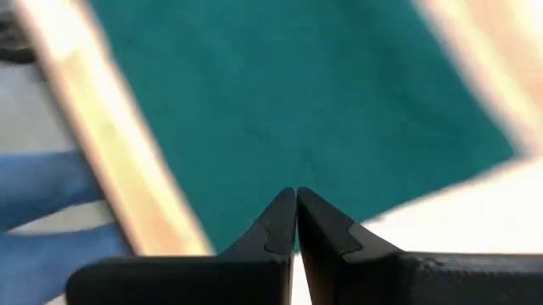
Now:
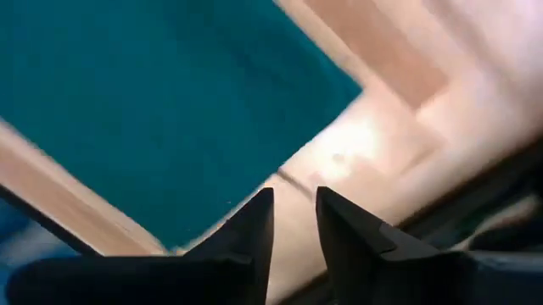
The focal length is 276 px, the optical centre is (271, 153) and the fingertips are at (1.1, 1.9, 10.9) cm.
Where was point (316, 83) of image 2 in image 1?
[470, 130]
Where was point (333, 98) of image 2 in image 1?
[486, 149]
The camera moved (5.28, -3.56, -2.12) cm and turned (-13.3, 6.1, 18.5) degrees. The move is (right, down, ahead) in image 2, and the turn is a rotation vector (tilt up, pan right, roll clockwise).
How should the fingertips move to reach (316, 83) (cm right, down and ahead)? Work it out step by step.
Match in image 1: (470, 130)
Lens distortion: small
Corrected for the turn = (470, 130) rotated by (13.3, -6.1, -18.5) degrees = (414, 9)
Disparity in x = 414 - 316 = 98 px
Pixels from centre = 414 - 271 = 143 px
Depth = (focal length * move right - pixels from centre * move ahead) / disparity = (276 * 5.28 - 143 * (-2.12)) / 98 = (1457.28 - (-303.16)) / 98 = 1760.44 / 98 = 18.0 cm
Right of the camera = (x - centre x) * depth / focal length = (316 - 271) * 18.0 / 276 = 2.9 cm
Down from the camera = (y - centre y) * depth / focal length = (83 - 153) * 18.0 / 276 = -4.6 cm
Offset = (right, down, depth) - fingertips = (2.9, -4.6, 18.0) - (1.1, 1.9, 10.9) = (1.8, -6.5, 7.1) cm
Would the fingertips close on that exact spot? no
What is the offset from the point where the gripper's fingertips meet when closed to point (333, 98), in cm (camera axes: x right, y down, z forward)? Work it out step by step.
Match in image 1: (486, 149)
Lens distortion: small
Corrected for the turn = (486, 149) rotated by (13.3, -6.1, -18.5) degrees = (431, 24)
Disparity in x = 431 - 333 = 98 px
Pixels from centre = 431 - 271 = 160 px
Depth = (focal length * move right - pixels from centre * move ahead) / disparity = (276 * 5.28 - 160 * (-2.12)) / 98 = (1457.28 - (-339.2)) / 98 = 1796.48 / 98 = 18.3 cm
Right of the camera = (x - centre x) * depth / focal length = (333 - 271) * 18.3 / 276 = 4.1 cm
Down from the camera = (y - centre y) * depth / focal length = (98 - 153) * 18.3 / 276 = -3.6 cm
Offset = (right, down, depth) - fingertips = (4.1, -3.6, 18.3) - (1.1, 1.9, 10.9) = (3.0, -5.5, 7.4) cm
Would the fingertips close on that exact spot? no
